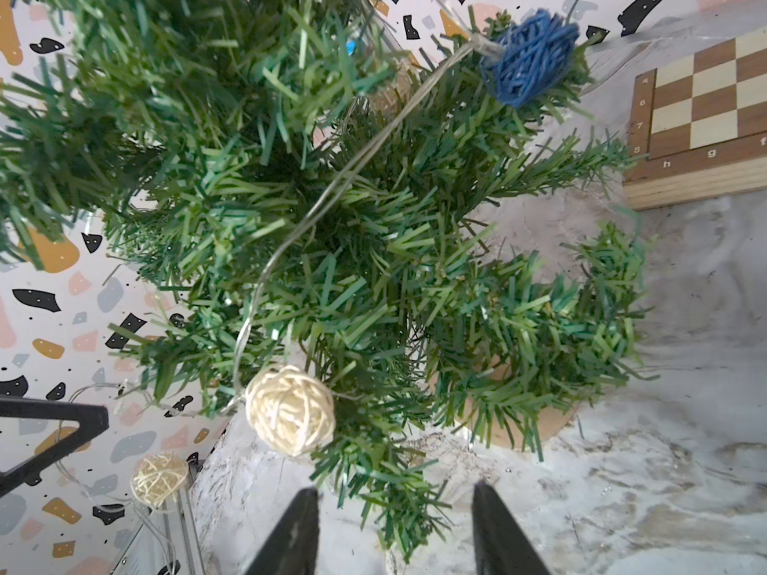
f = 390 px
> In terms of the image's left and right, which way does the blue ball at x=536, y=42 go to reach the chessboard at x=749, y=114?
right
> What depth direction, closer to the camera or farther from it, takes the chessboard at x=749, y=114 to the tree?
closer
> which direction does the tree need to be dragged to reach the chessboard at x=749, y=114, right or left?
right
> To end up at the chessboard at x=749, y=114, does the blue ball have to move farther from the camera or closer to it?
farther
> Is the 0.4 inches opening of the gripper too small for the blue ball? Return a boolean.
true
